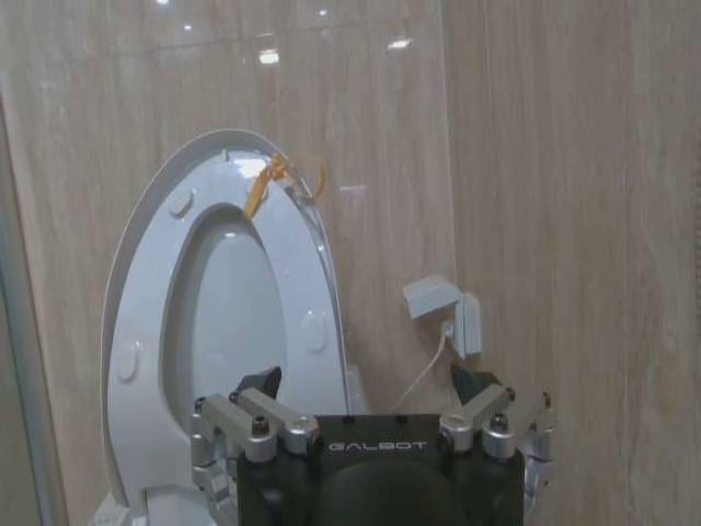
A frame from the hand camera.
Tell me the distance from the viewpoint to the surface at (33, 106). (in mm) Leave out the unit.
840

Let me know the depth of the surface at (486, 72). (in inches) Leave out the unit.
27.4

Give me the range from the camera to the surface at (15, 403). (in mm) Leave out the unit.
850

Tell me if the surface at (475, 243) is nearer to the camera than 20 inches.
no

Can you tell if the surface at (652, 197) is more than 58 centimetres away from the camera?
no

